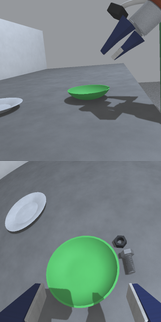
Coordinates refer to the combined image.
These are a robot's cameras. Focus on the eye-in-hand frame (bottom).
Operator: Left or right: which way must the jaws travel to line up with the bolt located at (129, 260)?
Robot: right
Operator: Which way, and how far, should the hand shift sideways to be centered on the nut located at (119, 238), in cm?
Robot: 5.8 centimetres to the right
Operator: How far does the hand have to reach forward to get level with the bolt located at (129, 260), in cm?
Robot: 9.9 centimetres
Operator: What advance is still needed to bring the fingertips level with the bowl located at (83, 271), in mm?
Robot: 113 millimetres
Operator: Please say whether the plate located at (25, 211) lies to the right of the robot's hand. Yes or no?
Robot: no
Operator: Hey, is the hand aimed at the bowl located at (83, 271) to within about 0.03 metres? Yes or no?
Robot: no
